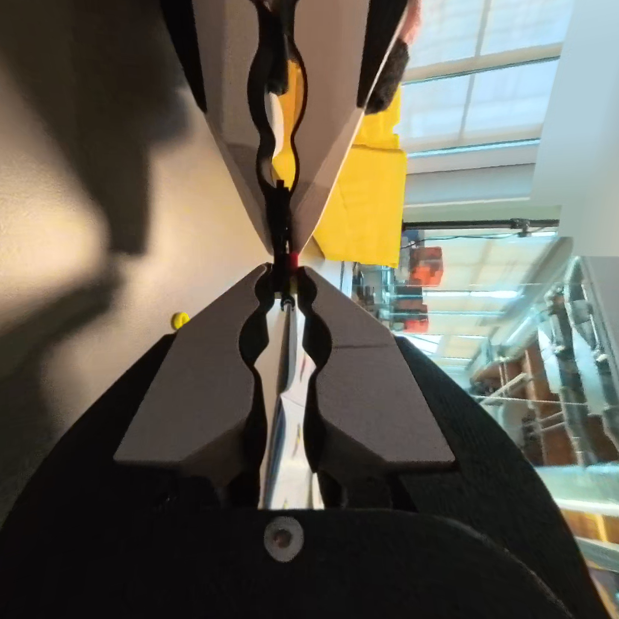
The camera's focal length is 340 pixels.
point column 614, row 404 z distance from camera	3.2 meters
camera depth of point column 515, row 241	4.5 meters
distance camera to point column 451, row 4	2.4 meters
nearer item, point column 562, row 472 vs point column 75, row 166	point column 75, row 166
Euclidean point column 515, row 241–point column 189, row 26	5.2 meters
